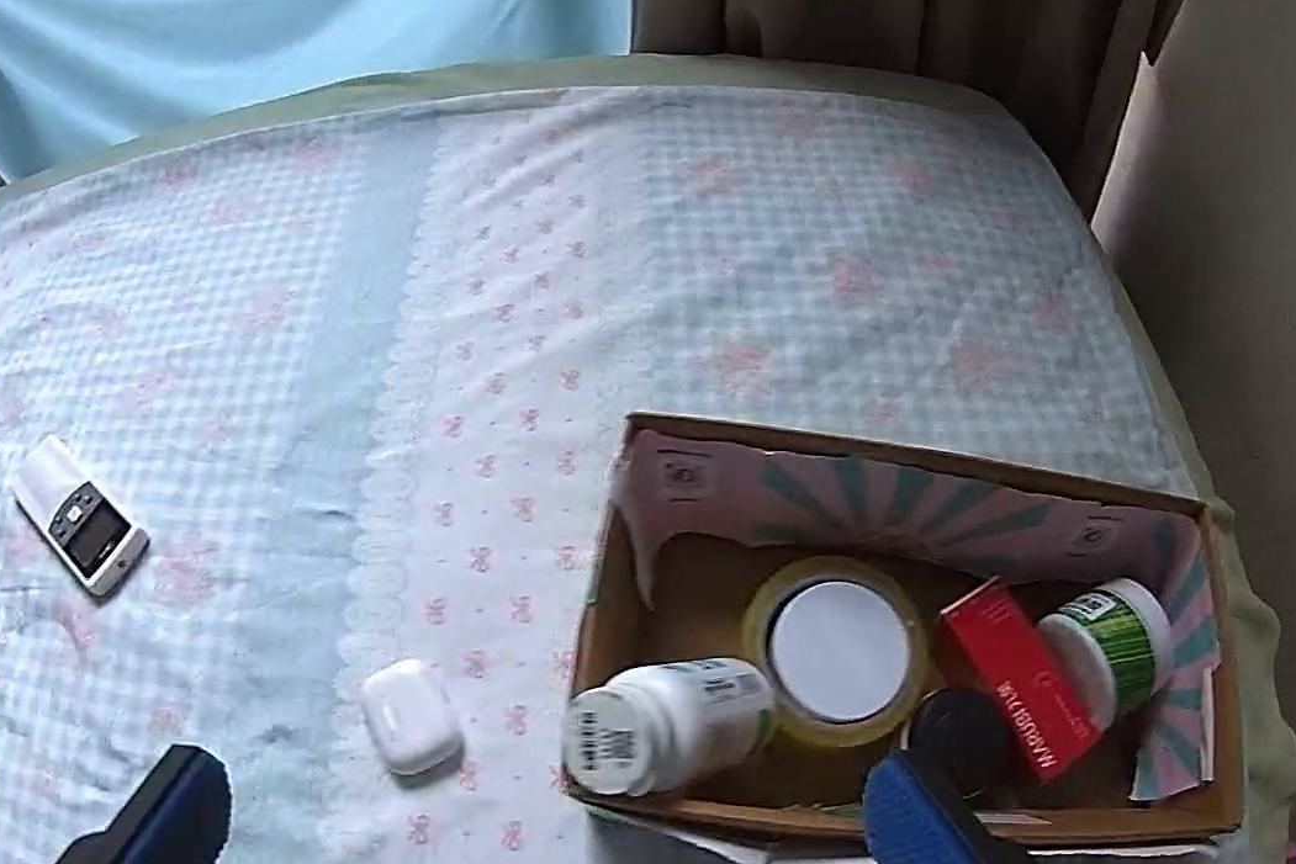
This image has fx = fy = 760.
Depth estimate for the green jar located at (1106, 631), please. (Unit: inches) 11.3 inches.
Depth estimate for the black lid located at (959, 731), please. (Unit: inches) 12.1 inches.
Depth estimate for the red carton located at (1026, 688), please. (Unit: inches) 12.3 inches.
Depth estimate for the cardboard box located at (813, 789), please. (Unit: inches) 13.5 inches.
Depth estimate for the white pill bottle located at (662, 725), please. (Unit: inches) 10.1 inches.
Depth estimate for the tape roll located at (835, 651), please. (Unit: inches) 13.2 inches.
